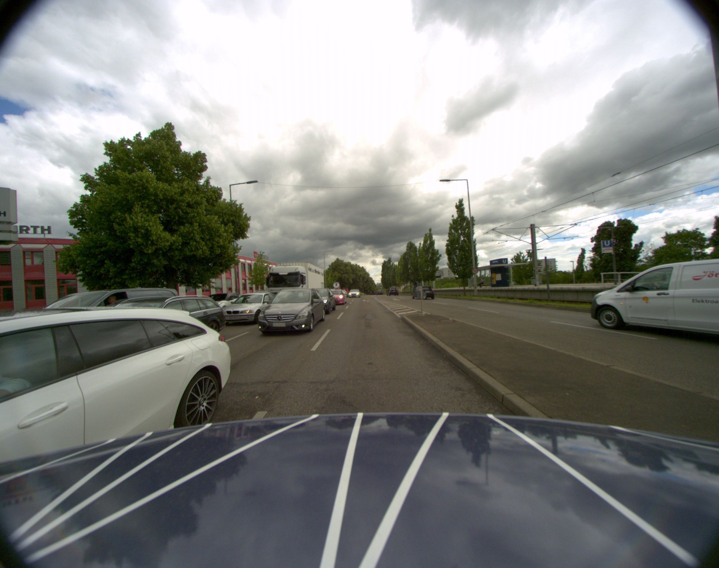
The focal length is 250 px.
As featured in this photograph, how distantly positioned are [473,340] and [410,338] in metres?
1.86

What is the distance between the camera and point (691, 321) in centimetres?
564

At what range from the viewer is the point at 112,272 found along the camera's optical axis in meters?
12.6

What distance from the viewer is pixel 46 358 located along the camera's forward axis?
65.7 inches

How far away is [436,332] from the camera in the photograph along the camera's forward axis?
7.84m

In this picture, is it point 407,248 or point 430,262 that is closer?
point 430,262

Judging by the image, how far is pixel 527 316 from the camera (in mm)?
11685

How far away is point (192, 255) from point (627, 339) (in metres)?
18.3

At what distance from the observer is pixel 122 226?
12610 millimetres

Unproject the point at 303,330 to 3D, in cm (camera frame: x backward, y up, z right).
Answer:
(-823, -141, -189)

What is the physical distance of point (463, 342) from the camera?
21.3 ft

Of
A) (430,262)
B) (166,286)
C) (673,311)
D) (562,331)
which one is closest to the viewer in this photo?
(673,311)

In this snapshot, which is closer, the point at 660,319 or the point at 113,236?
the point at 660,319

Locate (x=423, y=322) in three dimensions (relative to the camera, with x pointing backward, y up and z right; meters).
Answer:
(-10.02, -1.41, 2.49)

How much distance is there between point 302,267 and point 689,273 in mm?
18909

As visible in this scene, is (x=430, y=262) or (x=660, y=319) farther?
(x=430, y=262)

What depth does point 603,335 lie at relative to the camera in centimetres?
726

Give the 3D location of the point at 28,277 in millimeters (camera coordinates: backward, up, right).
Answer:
(-24469, 941, -32206)

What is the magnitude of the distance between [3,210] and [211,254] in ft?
42.0

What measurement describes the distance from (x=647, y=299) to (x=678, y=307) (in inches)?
27.1

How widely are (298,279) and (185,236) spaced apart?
25.1ft

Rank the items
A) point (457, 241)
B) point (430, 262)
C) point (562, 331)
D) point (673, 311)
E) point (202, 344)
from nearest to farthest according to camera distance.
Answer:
point (202, 344) → point (673, 311) → point (562, 331) → point (457, 241) → point (430, 262)

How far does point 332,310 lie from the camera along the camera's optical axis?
58.5ft
